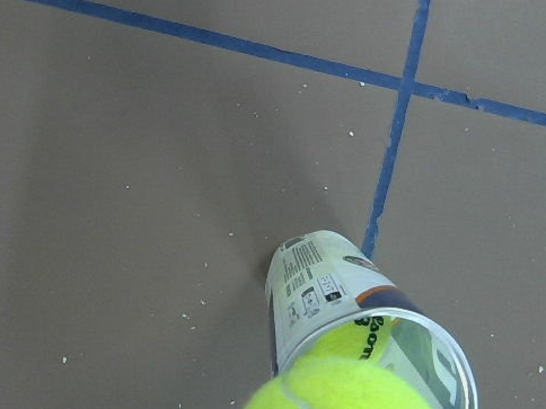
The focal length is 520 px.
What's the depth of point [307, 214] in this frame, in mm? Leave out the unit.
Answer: 396
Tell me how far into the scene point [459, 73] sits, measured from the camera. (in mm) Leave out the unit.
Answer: 387
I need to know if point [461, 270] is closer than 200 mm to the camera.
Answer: no
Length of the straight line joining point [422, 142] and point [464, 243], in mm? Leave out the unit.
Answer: 86
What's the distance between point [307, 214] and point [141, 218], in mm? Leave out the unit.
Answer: 123
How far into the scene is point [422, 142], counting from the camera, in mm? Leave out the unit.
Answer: 392
